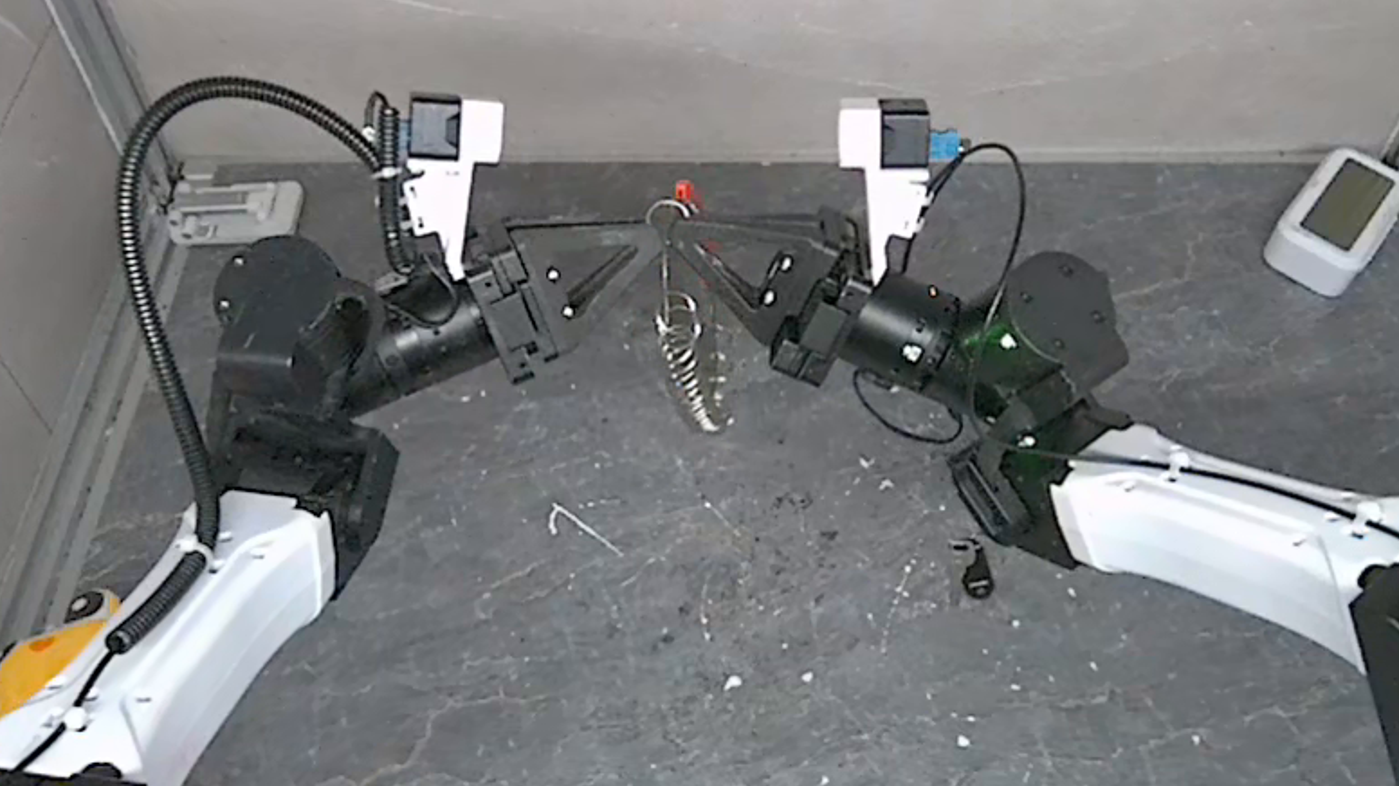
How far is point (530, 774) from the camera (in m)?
0.87
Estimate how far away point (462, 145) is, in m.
0.66
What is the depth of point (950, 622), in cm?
94.5
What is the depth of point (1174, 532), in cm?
60.5
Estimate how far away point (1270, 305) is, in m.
1.14
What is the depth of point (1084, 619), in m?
0.95
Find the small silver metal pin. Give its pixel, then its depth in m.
(557, 509), 1.002 m
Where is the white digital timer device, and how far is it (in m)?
(1325, 237), 1.130 m
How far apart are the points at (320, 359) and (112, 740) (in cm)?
19.8
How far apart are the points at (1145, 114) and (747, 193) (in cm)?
38.9
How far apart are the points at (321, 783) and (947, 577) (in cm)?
45.6
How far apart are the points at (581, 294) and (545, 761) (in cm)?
35.9
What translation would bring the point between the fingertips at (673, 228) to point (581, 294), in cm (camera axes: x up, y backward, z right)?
-3.6, -1.9, -5.1
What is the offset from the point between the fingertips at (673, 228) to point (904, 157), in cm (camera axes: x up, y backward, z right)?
3.4, 3.1, 11.8
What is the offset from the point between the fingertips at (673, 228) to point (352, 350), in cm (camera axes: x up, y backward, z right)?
-6.1, 6.7, -15.1
